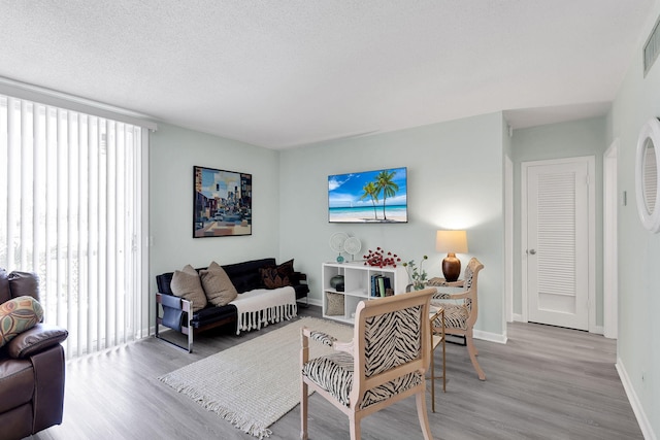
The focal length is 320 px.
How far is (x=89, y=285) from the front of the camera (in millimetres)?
3271

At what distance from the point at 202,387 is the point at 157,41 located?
2.57 meters

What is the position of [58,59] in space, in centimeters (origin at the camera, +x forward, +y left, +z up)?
(240, 201, 119)

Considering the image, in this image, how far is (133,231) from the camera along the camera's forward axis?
3650 mm

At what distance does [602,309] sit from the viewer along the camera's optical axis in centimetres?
382

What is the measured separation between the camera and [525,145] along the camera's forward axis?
427cm

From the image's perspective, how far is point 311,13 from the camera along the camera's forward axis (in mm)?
1885

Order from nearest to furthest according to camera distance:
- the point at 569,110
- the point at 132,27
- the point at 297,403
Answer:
the point at 132,27
the point at 297,403
the point at 569,110

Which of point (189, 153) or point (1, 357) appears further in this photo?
point (189, 153)

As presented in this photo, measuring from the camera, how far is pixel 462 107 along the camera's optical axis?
3.48m

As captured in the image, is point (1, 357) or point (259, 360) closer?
point (1, 357)

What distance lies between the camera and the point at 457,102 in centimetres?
332

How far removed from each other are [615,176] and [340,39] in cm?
354

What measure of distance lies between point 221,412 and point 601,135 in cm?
484

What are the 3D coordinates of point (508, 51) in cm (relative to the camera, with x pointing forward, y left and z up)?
(231, -128, 121)

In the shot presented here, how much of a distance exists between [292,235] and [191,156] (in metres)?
2.01

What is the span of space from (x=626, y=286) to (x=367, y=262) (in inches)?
100

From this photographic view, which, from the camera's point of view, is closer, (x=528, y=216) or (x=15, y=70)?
(x=15, y=70)

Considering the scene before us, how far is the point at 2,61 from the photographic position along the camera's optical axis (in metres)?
2.41

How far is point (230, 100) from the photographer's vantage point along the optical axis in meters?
3.24

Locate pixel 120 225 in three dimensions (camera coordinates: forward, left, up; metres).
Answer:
(3.53, 2.29, -0.06)

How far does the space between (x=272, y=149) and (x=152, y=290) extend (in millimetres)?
2824

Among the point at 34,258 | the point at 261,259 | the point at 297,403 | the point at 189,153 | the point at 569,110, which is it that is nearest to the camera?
the point at 297,403
